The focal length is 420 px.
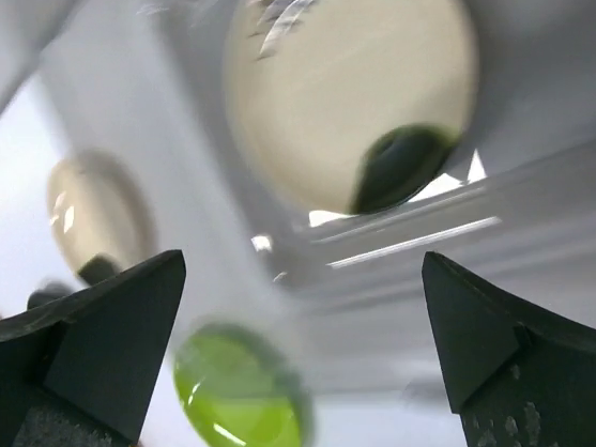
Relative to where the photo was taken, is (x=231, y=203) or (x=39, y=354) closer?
(x=39, y=354)

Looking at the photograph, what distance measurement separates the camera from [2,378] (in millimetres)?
68

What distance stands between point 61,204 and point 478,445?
1.642 feet

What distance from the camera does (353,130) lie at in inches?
9.94

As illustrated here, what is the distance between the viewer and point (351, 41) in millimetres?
236

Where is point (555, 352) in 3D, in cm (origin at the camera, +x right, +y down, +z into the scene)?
(4.1, 2.1, 6.5)

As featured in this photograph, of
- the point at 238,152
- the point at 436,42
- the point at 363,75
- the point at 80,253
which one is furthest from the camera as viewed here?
the point at 80,253

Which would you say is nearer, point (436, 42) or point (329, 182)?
point (436, 42)

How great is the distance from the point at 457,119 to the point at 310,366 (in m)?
0.228

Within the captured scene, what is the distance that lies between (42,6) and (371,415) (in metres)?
0.436

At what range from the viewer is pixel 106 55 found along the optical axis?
0.366 meters

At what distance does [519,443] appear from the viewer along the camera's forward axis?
79 mm

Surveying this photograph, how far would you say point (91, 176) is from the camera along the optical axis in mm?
433

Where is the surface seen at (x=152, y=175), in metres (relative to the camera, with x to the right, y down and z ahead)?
(-0.131, -0.043, 0.383)

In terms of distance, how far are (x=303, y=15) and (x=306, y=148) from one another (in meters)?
0.081

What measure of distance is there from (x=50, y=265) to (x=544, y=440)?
1.962 feet

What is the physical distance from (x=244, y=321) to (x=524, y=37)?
298mm

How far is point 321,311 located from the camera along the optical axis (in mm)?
323

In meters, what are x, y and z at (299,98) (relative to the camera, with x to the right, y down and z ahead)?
(0.001, -0.080, 0.267)

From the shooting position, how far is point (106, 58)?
0.367 meters

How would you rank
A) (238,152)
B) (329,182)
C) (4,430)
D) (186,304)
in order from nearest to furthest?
(4,430), (329,182), (238,152), (186,304)

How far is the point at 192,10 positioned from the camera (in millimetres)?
299

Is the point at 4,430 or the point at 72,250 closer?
the point at 4,430
